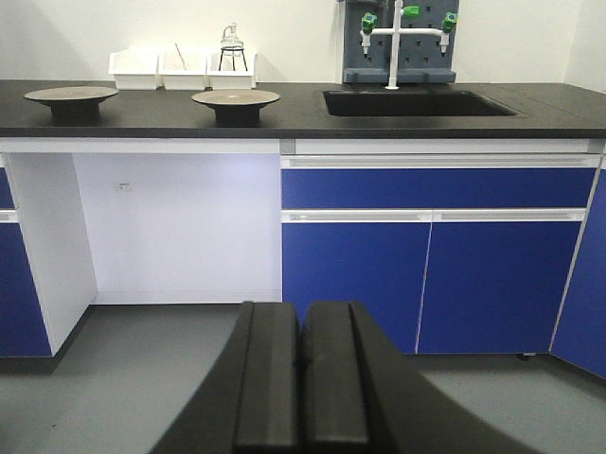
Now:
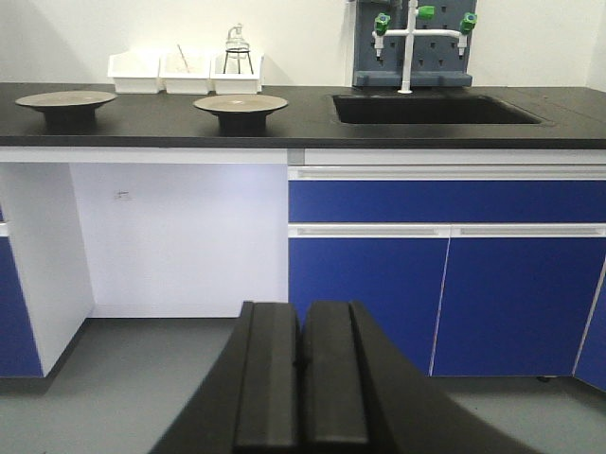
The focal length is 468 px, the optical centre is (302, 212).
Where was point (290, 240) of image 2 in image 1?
[283, 225]
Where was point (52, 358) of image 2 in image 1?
[59, 341]
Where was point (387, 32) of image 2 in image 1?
[374, 31]
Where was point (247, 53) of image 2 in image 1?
[241, 51]
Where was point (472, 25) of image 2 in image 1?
[453, 24]
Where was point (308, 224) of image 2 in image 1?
[300, 210]
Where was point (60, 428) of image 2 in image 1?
[66, 406]
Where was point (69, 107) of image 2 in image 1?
[75, 101]
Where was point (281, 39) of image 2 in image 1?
[274, 37]
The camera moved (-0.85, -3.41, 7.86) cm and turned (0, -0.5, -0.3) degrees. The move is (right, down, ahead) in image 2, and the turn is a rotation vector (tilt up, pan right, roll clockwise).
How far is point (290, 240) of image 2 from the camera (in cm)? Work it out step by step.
Match in image 1: (283, 225)
Lens distortion: small
Without the rotation = (283, 225) rotated by (0, 0.5, 0.3) degrees = (287, 225)
Disparity in y = 225 − 240 = -15 px
Pixels from centre = 225 − 212 = 13 px
Depth = (focal length × move down − pixels from centre × move ahead) / disparity = (468 × (-3.41) − 13 × 7.86) / (-15) = (-1595.88 − 102.18) / (-15) = -1698.06 / (-15) = 113.2 cm
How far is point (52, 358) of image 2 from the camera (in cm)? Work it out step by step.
Match in image 1: (59, 341)
Lens distortion: small
Without the rotation = (59, 341) rotated by (0, 0.5, 0.3) degrees = (63, 339)
Disparity in y = 339 − 358 = -19 px
Pixels from centre = 339 − 212 = 127 px
Depth = (focal length × move down − pixels from centre × move ahead) / disparity = (468 × (-3.41) − 127 × 7.86) / (-19) = (-1595.88 − 998.22) / (-19) = -2594.1 / (-19) = 136.5 cm
